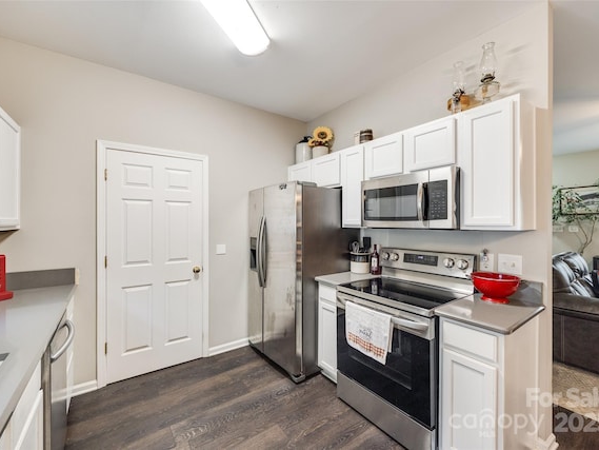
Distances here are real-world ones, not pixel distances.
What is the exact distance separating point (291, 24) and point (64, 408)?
9.28 ft

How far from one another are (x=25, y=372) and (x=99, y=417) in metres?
1.47

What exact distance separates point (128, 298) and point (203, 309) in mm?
693

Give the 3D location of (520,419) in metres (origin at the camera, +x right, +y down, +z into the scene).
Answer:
(1.21, 1.06, 1.51)

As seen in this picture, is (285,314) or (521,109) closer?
(521,109)

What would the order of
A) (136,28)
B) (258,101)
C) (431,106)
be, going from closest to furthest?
(136,28), (431,106), (258,101)

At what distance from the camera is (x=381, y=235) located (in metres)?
2.65

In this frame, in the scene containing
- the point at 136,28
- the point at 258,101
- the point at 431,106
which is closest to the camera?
the point at 136,28

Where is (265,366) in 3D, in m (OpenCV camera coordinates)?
(-0.33, 1.39, 2.72)

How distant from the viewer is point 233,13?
1.66 meters

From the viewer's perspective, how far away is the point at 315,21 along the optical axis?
185 centimetres

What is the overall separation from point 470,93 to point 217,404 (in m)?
3.05

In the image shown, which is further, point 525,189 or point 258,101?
point 258,101

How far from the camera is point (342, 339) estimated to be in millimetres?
2123

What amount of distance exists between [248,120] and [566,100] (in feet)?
11.6

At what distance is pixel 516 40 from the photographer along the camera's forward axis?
1.82 meters

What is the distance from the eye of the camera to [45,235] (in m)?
2.12

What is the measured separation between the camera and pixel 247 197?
10.4 ft

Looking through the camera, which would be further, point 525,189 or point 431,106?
point 431,106

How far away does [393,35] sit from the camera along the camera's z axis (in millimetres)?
2000

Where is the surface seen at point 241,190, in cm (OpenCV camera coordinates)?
(-66, -39, 312)

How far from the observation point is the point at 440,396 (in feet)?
5.13

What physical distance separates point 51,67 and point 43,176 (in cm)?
85
